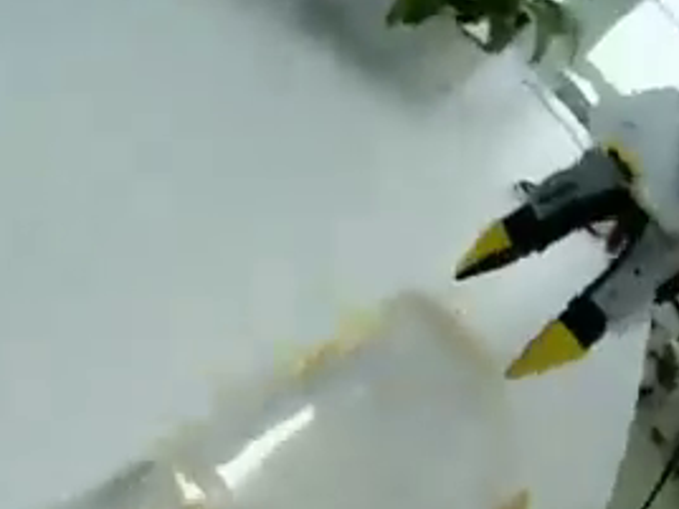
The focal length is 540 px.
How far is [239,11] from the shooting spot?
0.548m

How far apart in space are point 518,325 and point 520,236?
0.187 meters

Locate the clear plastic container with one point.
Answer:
(345, 490)

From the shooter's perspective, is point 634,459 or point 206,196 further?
point 634,459

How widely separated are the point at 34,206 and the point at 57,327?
0.074 m

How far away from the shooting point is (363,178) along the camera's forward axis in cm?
46.5

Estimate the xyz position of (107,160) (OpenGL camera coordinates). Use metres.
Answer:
(-0.137, 0.059, -0.297)

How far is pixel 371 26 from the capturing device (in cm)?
66.3

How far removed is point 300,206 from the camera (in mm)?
382

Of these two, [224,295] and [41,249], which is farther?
[224,295]

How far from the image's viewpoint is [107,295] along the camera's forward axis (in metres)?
0.243

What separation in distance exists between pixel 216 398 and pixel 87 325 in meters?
0.072

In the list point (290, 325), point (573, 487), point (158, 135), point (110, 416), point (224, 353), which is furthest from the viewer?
point (573, 487)

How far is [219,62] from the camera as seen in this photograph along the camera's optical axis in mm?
447

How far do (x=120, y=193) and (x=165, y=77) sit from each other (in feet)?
0.474

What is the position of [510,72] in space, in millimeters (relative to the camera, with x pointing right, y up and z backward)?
(483, 517, -1387)

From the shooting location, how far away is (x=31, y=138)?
27.2 cm

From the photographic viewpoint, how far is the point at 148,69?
0.379m
